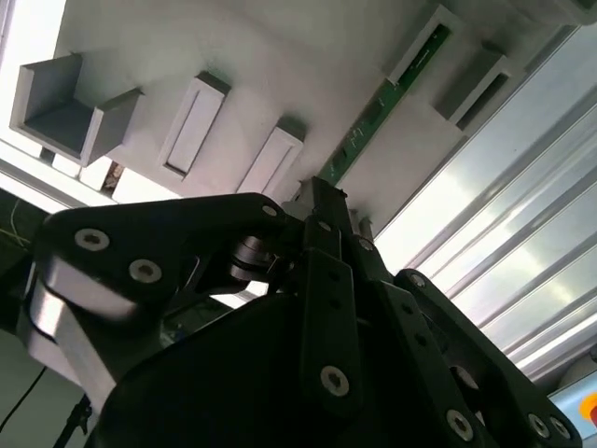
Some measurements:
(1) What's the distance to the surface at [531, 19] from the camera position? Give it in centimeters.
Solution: 17.2
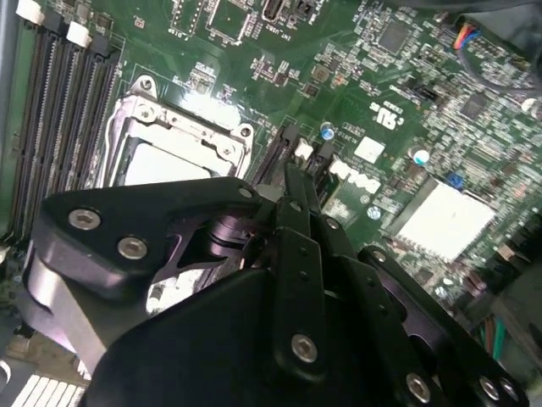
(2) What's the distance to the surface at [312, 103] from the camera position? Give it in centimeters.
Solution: 17.6
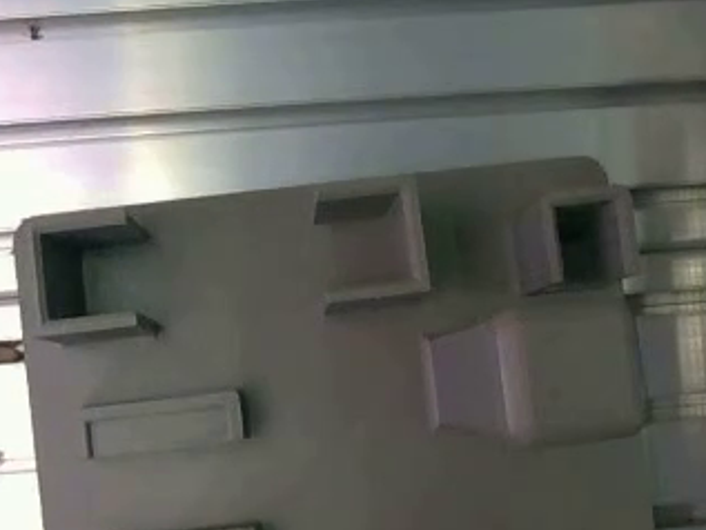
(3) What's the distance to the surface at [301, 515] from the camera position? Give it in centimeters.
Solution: 30.6
